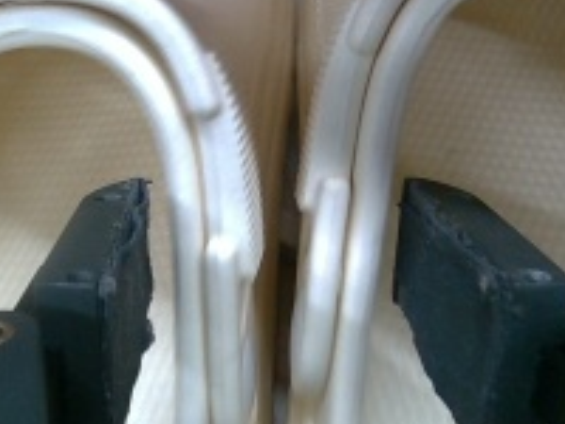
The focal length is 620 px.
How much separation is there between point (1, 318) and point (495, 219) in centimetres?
6.6

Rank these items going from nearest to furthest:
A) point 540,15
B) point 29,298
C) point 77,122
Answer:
point 29,298 < point 540,15 < point 77,122

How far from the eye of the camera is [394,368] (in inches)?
5.22

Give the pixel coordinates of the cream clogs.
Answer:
(250, 139)

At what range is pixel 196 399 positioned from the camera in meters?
0.096

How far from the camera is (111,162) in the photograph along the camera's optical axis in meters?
0.160

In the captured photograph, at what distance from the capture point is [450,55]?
0.446 feet

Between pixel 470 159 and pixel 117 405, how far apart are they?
89 mm

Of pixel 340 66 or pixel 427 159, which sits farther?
pixel 427 159

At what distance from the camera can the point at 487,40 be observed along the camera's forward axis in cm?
13.4

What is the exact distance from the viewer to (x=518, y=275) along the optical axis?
0.241ft

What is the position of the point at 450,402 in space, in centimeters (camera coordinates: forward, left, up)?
(8.5, -2.2, -2.5)

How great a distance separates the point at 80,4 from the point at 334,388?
0.070 metres

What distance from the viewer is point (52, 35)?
0.088m

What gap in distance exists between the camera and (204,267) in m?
0.091

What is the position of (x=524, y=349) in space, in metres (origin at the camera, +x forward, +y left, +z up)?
(0.074, -0.028, -0.016)

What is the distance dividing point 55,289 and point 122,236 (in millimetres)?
16
